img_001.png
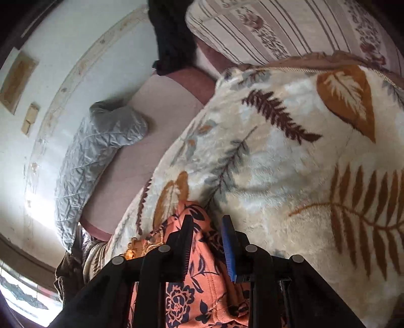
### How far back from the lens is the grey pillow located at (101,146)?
Looks like 38 centimeters.

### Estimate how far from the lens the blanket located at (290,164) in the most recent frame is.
It's roughly 18 centimeters from the lens.

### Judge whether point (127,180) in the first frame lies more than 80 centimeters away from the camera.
no

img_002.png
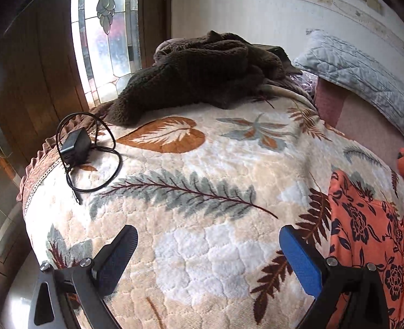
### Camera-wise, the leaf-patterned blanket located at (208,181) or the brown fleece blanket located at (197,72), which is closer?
That's the leaf-patterned blanket.

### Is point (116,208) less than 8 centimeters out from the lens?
no

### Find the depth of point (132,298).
It's about 12 centimeters away.

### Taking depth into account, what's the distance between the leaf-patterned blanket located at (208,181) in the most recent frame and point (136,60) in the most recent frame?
~88 centimeters

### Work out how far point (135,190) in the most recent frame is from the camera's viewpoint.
Point (135,190) in the most recent frame sits about 21 centimeters away.

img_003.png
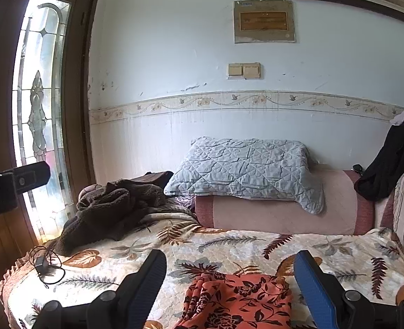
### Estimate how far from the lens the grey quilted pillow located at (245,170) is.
83 centimeters.

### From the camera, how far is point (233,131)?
Maybe 114 centimeters.

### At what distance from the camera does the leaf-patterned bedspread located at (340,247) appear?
It's 63 centimeters away.

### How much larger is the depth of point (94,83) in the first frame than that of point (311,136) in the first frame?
Approximately 33 centimeters.

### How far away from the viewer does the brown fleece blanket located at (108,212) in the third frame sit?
Close to 80 centimeters.

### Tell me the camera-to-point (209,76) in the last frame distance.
Somewhere near 113 centimeters.

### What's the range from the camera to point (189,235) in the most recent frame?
Around 83 centimeters.

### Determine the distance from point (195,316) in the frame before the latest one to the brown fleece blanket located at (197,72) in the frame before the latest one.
That's roughly 43 centimeters.

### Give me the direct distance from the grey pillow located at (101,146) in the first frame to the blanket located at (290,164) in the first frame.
It's about 47 centimeters.

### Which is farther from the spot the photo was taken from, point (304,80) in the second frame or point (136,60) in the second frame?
Point (136,60) in the second frame, by depth.

